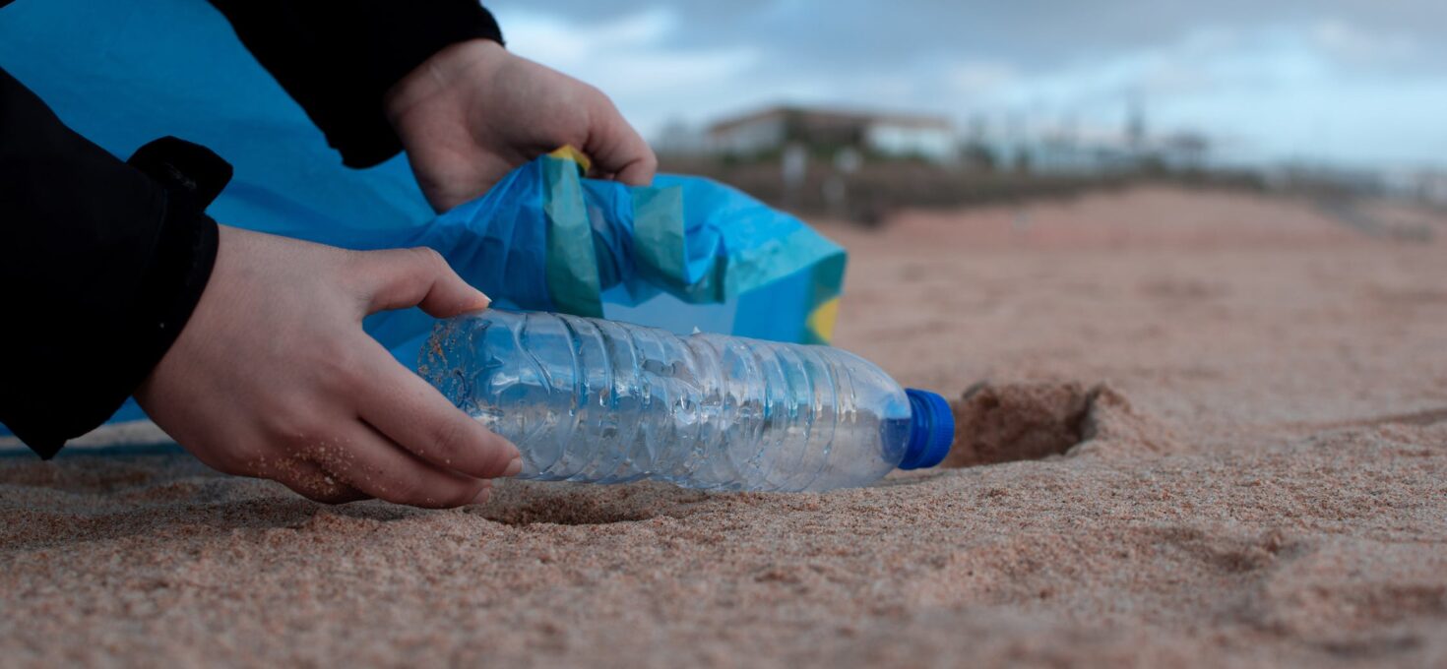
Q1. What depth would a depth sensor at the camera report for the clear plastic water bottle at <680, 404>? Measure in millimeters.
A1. around 568 mm

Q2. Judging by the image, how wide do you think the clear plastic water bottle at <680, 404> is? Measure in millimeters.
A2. around 55 mm

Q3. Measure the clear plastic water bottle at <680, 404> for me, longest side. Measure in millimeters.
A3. around 205 mm

